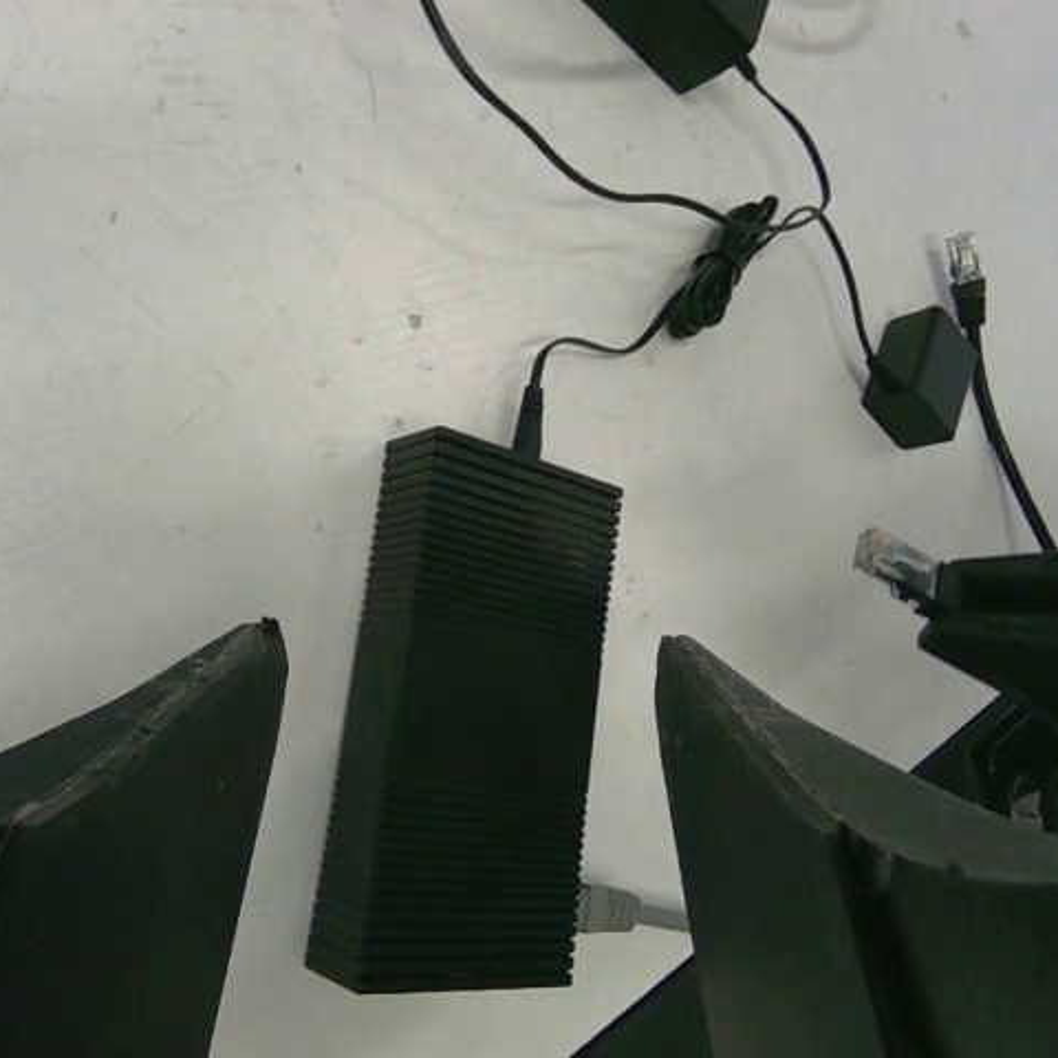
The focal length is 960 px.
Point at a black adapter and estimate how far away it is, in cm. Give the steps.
Position in the image: (926, 358)
Opposite edges: (898, 444), (942, 310)
Size in the image = sqrt((942 - 898)^2 + (444 - 310)^2) = 141 px
Actual size: about 5.8 cm
Distance = focal length * actual size / size in the image = 960 * 5.8 / 141 = 39.5 cm
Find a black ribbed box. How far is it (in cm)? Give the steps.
Position in the image: (466, 739)
Opposite edges: (435, 991), (492, 445)
Size in the image = sqrt((492 - 435)^2 + (991 - 445)^2) = 549 px
Actual size: about 13.8 cm
Distance = focal length * actual size / size in the image = 960 * 13.8 / 549 = 24.1 cm
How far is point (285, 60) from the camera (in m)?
0.263
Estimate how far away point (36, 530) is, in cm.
21.4
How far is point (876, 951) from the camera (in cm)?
6.1
